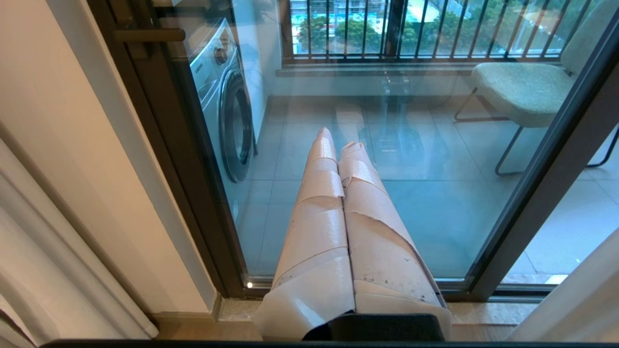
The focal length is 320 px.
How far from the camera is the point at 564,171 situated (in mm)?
703

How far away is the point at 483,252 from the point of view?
3.359 feet

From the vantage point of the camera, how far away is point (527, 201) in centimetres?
79.1

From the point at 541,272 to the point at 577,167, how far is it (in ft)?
2.72

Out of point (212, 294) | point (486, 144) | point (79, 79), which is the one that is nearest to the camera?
point (79, 79)

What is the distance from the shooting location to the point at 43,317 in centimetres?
77.8

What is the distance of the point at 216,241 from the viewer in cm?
98.4

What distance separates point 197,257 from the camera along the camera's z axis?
3.342 ft

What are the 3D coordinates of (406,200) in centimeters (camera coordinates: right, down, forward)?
(28.4, 6.4, 92.1)

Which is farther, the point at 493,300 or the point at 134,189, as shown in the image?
the point at 493,300

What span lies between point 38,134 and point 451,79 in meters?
0.84

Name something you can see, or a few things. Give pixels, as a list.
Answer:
- glass [434,193]

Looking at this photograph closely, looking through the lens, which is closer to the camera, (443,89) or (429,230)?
(443,89)

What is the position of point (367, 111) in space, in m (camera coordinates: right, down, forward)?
(0.133, -0.155, 0.724)

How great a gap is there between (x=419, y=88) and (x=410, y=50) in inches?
3.56

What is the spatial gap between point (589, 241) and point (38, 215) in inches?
77.62

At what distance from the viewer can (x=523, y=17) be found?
22.34 inches

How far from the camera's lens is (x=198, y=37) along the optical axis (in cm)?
61.5
